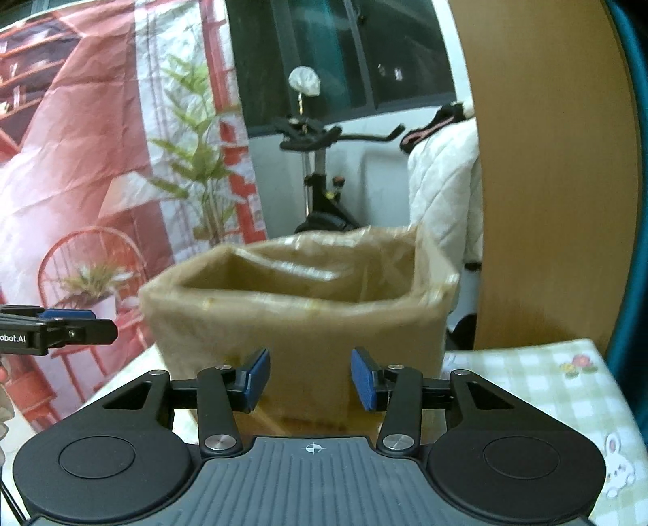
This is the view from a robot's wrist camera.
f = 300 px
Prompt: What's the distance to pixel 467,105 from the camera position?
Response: roughly 0.635 m

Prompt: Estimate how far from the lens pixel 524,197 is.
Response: roughly 0.421 m

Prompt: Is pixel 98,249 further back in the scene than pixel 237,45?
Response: no

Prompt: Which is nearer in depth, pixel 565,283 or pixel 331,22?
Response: pixel 565,283

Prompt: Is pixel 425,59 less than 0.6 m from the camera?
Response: no

